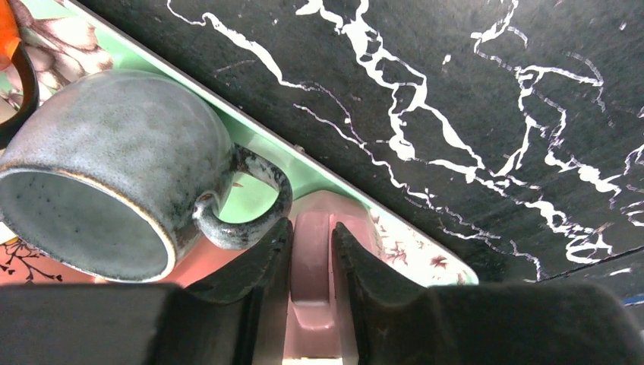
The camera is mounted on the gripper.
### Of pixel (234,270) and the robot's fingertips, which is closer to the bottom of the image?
Pixel (234,270)

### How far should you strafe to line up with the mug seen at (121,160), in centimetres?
Left 7.4cm

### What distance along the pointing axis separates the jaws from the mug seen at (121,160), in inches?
0.3in

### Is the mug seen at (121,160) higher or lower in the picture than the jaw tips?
Higher

